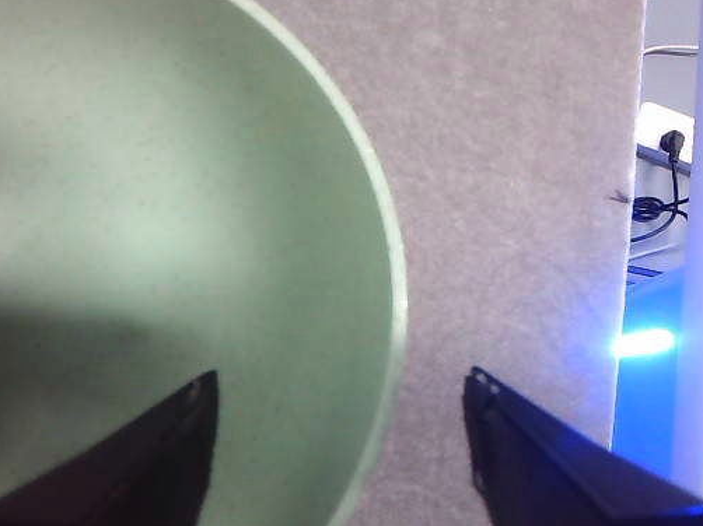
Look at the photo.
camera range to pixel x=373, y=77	10.5 inches
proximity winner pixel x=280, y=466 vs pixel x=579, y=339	pixel x=280, y=466
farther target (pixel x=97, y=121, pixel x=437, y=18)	pixel x=437, y=18
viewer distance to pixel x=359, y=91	10.4 inches
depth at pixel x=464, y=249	10.2 inches
